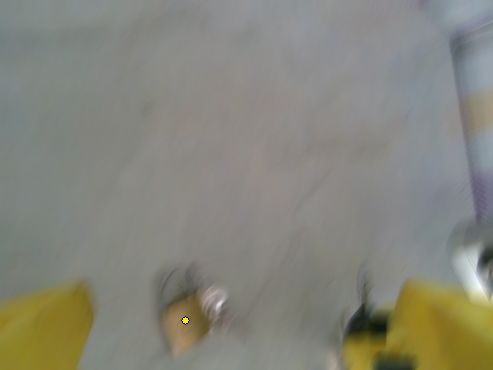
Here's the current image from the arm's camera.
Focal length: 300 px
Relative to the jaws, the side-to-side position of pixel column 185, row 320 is 3 cm left.
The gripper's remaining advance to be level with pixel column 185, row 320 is 5 cm.
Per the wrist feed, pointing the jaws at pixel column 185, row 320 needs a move down.
